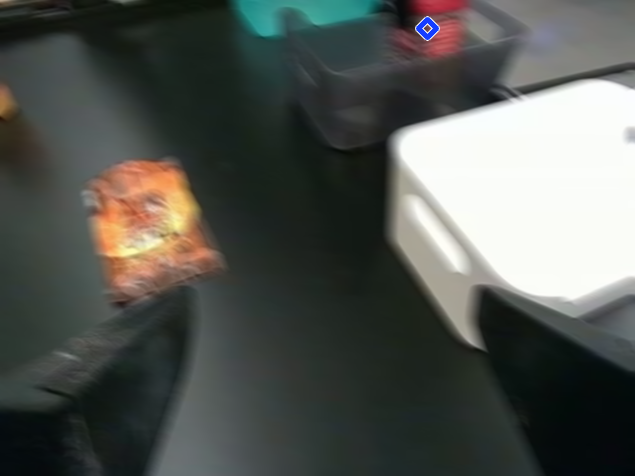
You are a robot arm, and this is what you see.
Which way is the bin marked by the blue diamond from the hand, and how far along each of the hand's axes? 9.8cm right, then 9.4cm up, then 31.8cm forward.
